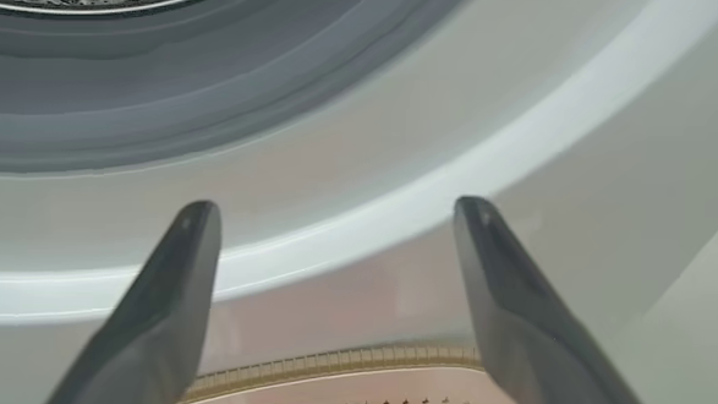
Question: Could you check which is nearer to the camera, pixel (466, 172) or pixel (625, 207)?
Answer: pixel (466, 172)

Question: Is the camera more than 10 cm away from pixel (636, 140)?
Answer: yes

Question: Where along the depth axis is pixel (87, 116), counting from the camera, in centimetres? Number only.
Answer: 20.3

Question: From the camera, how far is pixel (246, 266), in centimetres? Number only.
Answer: 27.7

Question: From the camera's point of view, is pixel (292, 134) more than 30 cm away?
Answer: no

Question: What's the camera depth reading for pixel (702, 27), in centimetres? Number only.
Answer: 20.3

